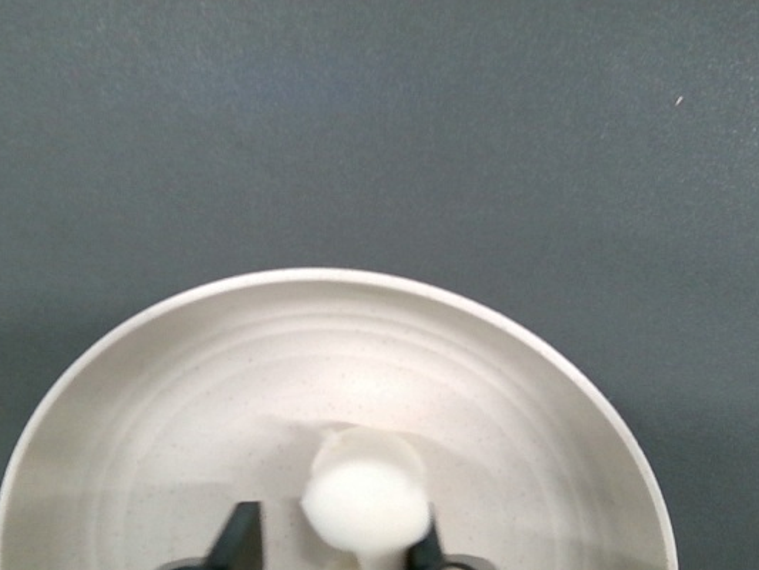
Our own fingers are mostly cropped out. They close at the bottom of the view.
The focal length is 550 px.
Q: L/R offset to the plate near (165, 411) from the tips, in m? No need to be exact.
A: left 0.05 meters
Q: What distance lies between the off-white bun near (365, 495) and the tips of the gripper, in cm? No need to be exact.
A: 4 centimeters
